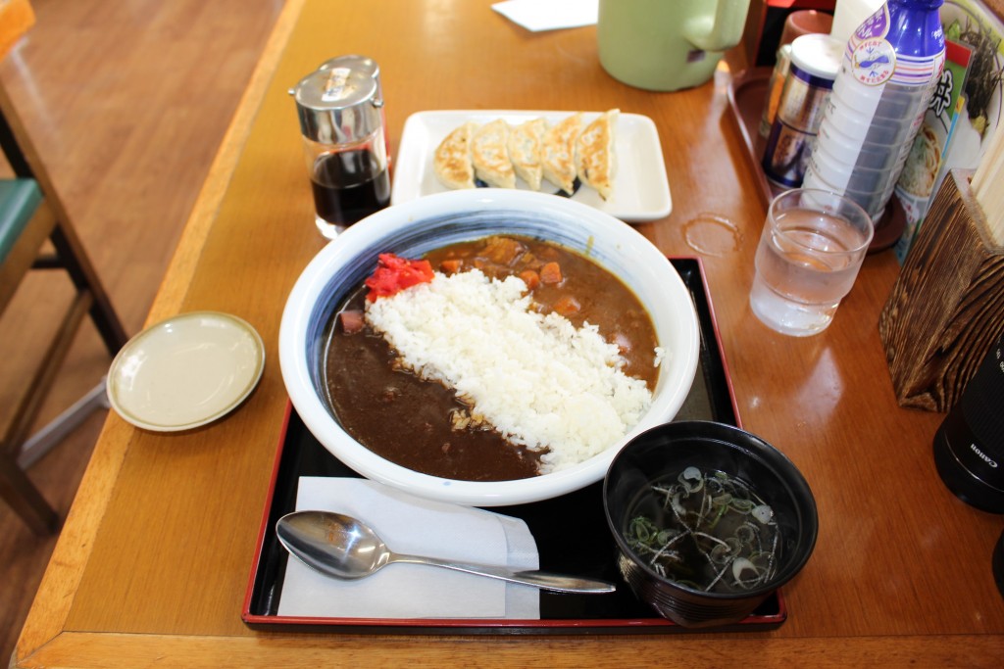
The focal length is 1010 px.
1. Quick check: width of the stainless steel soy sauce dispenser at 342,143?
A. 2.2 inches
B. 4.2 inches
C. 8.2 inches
A. 2.2 inches
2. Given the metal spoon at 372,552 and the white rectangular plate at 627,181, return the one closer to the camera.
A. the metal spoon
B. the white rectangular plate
A. the metal spoon
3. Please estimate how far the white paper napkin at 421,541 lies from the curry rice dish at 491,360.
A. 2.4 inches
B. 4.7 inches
B. 4.7 inches
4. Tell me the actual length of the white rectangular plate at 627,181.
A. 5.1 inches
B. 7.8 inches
B. 7.8 inches
